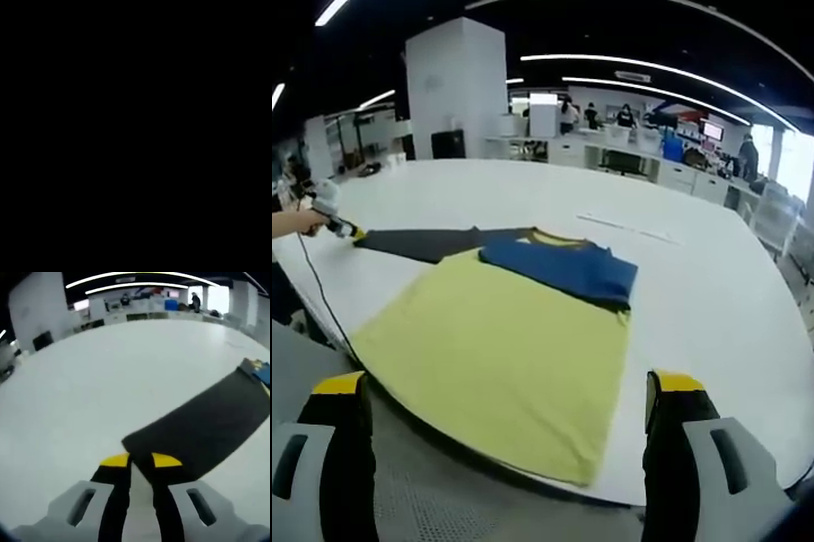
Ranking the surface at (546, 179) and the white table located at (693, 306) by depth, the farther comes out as the surface at (546, 179).
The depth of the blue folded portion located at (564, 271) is 42 centimetres.
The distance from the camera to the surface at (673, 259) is 49 centimetres.
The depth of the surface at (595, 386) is 25 centimetres.
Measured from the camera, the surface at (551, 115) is 217 centimetres away.
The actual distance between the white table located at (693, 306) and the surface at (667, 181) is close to 215 centimetres.
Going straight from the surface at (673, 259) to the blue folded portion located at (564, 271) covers 27 centimetres.
